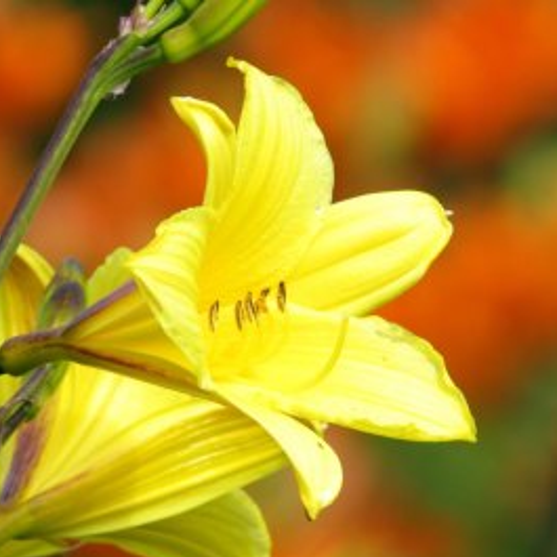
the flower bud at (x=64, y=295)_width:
1.0 centimeters
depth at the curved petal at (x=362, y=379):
74.9 centimeters
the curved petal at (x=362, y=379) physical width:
2.7 centimeters
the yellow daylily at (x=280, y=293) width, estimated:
10.3 centimeters
